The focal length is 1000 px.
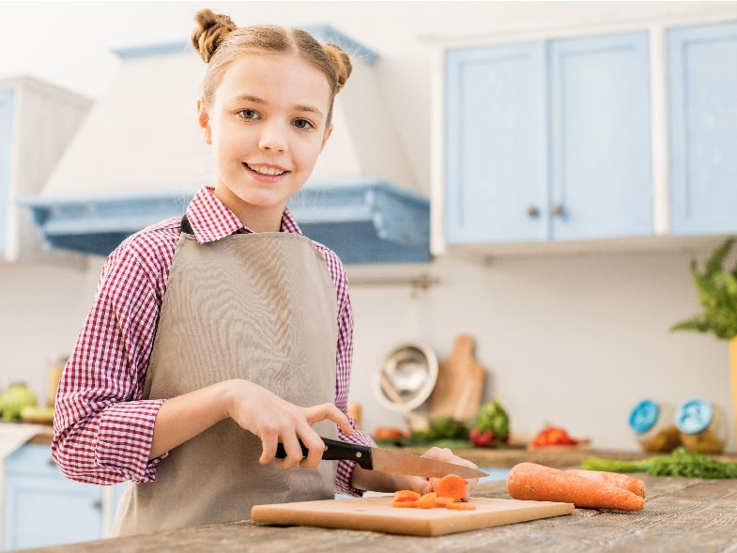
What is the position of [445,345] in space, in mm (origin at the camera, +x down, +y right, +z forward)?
(264, 292, 3781)

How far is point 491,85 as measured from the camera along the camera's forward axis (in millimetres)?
3390

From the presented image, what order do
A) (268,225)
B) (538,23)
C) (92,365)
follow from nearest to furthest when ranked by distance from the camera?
(92,365) → (268,225) → (538,23)

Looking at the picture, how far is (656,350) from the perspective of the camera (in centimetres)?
350

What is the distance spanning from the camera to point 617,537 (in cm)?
100

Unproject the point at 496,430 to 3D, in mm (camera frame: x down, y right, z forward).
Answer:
(501, 416, 3244)

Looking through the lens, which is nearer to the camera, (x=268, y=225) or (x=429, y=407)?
(x=268, y=225)

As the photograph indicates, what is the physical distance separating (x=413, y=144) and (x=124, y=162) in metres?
1.12

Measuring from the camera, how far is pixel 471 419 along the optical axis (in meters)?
3.50

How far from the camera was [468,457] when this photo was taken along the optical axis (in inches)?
121

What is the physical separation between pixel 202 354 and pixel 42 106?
3270mm

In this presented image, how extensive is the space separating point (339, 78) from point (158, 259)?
440mm

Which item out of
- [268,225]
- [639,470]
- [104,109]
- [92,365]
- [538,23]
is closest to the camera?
[92,365]

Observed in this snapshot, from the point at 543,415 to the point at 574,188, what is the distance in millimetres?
884

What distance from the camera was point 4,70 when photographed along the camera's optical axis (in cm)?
471

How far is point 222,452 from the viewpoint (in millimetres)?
1209

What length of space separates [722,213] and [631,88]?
50 cm

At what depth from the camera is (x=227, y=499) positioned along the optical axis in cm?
120

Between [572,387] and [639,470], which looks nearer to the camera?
[639,470]

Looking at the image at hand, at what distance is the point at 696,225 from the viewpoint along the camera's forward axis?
3.10 metres

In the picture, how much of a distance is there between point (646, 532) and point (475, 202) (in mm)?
2387

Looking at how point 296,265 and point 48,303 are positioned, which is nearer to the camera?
point 296,265

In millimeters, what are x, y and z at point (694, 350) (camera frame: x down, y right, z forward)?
(258, 1132, 3462)
